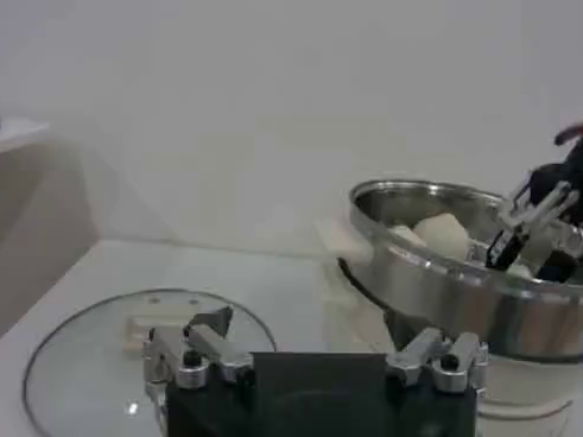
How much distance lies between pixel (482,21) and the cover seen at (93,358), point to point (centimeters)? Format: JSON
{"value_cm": 73.3}
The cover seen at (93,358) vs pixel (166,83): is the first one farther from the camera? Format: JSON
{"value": false}
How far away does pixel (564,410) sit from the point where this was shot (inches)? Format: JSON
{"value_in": 14.9}
